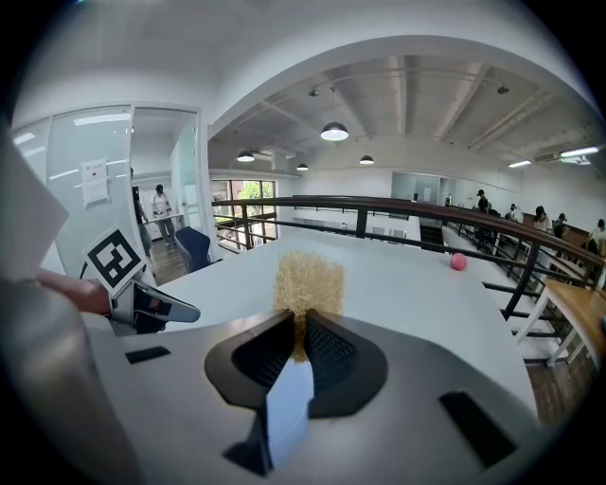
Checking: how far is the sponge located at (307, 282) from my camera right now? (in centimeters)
10.7 cm.
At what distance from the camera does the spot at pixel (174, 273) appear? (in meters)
1.901 m.
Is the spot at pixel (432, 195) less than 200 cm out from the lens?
No.
